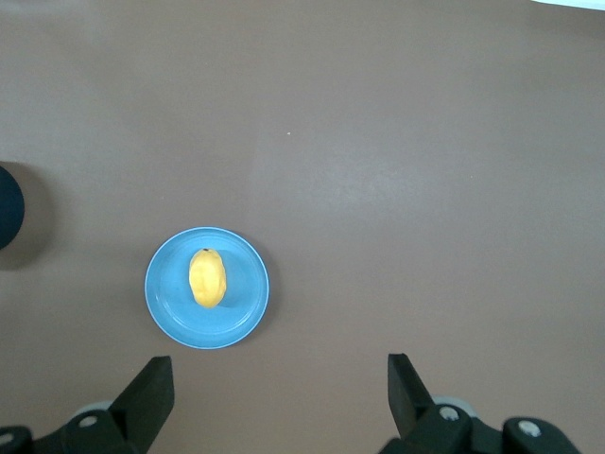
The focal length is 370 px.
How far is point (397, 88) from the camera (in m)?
0.601
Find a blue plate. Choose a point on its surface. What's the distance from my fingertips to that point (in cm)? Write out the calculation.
Where the fingertips would meet: at (280, 361), depth ≈ 16.4 cm
Blue plate: at (198, 326), depth ≈ 60.1 cm
Ahead = object depth − fingertip depth = 60.1 − 16.4 = 43.7 cm
Right of the fingertips ≈ -16.3 cm
Down from the fingertips ≈ 10.2 cm
Straight-line distance = √(ahead² + right² + down²) = √(43.7² + (-16.3)² + 10.2²) = 47.7 cm
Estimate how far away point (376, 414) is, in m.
0.626
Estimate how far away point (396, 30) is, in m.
0.597
